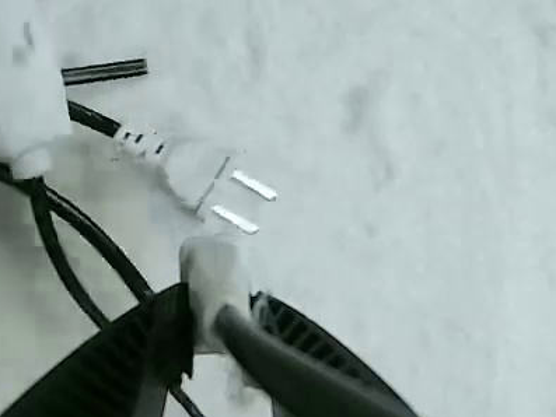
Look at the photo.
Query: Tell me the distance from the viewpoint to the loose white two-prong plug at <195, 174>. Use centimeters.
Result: 20.5 cm
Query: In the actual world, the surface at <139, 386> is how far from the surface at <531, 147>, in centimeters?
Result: 15.7 cm
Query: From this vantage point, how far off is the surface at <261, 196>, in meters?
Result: 0.205 m
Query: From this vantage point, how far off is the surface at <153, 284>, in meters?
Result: 0.202 m
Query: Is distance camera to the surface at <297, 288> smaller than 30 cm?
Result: yep
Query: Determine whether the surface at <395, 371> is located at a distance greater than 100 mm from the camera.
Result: yep
